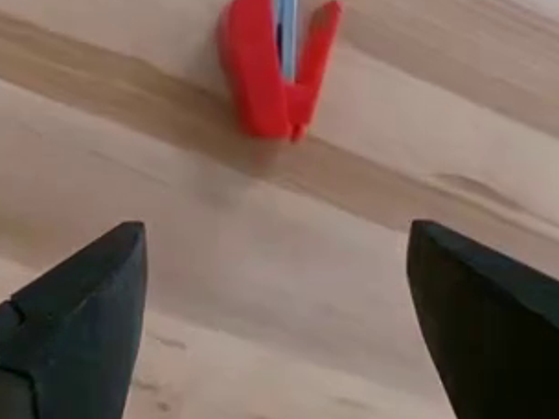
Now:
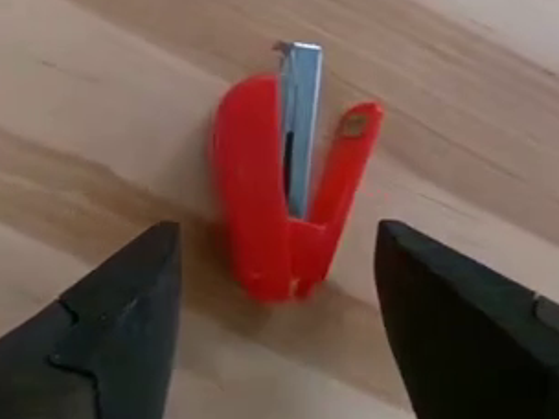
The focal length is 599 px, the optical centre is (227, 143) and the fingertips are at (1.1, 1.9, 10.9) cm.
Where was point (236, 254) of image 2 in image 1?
[244, 112]
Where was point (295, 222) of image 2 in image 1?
[287, 85]
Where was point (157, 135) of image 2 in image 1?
[180, 35]
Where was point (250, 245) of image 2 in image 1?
[255, 104]
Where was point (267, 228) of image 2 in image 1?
[268, 90]
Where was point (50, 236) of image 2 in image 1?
[108, 112]
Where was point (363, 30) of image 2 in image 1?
out of view
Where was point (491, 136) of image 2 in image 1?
[420, 24]
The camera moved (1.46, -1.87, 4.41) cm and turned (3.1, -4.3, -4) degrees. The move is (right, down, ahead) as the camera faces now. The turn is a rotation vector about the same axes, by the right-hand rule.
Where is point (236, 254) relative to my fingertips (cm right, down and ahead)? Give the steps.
Match in image 1: (244, 112)
Lens distortion: small
Without the rotation = (244, 112) rotated by (-3.1, 4.3, 4) degrees = (290, 147)
Parallax in y = 147 - 254 = -107 px
Pixels from centre = 147 - 143 = 4 px
Depth = (focal length * move down - pixels from centre * move ahead) / parallax = (599 * (-1.87) - 4 * 4.41) / (-107) = (-1120.13 - 17.64) / (-107) = -1137.77 / (-107) = 10.6 cm
Right of the camera = (x - centre x) * depth / focal length = (236 - 227) * 10.6 / 599 = 0.2 cm
Down from the camera = (y - centre y) * depth / focal length = (254 - 143) * 10.6 / 599 = 2.0 cm
Offset = (right, down, depth) - fingertips = (0.2, 2.0, 10.6) - (1.1, 1.9, 10.9) = (-0.9, 0.1, -0.3) cm
Is that point where the fingertips would close? yes
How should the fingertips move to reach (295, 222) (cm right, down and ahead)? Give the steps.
Match in image 1: (287, 85)
Lens distortion: small
Without the rotation = (287, 85) rotated by (-3.1, 4.3, 4) degrees = (335, 123)
Parallax in y = 123 - 222 = -99 px
Pixels from centre = 123 - 143 = -20 px
Depth = (focal length * move down - pixels from centre * move ahead) / parallax = (599 * (-1.87) - (-20) * 4.41) / (-99) = (-1120.13 - (-88.2)) / (-99) = -1031.93 / (-99) = 10.4 cm
Right of the camera = (x - centre x) * depth / focal length = (295 - 227) * 10.4 / 599 = 1.2 cm
Down from the camera = (y - centre y) * depth / focal length = (222 - 143) * 10.4 / 599 = 1.4 cm
Offset = (right, down, depth) - fingertips = (1.2, 1.4, 10.4) - (1.1, 1.9, 10.9) = (0.1, -0.5, -0.5) cm
Is that point where the fingertips would close? yes
